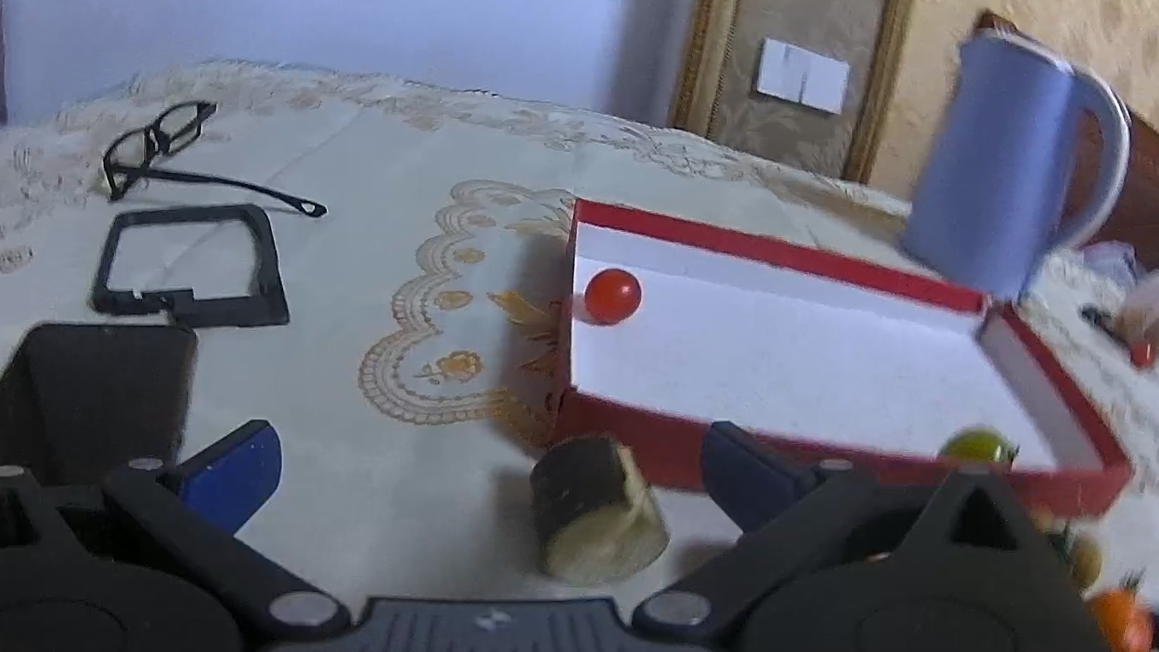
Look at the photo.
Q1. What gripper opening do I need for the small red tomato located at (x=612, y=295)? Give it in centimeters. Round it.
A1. 3 cm.

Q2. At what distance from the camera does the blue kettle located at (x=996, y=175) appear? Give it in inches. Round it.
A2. 17 in.

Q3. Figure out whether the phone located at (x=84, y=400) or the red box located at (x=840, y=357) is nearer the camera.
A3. The phone.

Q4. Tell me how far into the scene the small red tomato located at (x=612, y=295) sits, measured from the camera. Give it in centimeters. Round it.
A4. 30 cm.

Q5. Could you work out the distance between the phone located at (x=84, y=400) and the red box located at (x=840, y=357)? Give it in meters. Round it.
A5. 0.36 m.

